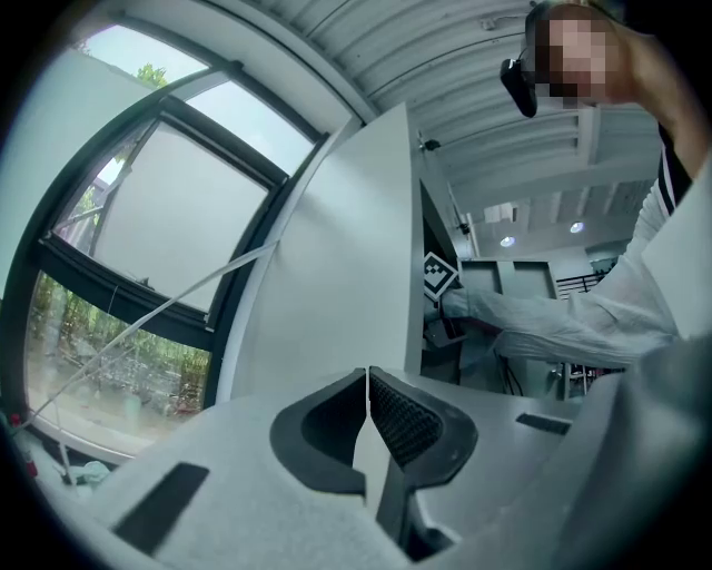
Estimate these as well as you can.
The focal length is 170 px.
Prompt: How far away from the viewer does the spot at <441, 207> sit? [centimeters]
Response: 30.7 cm

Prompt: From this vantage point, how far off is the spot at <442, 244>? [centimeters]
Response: 34.5 cm

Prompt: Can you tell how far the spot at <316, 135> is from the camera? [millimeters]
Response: 1056 mm

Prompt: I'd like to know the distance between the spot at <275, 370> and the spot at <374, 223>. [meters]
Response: 0.233 m

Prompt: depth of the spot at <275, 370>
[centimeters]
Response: 20.3 cm

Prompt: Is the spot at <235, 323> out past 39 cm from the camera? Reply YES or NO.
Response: YES

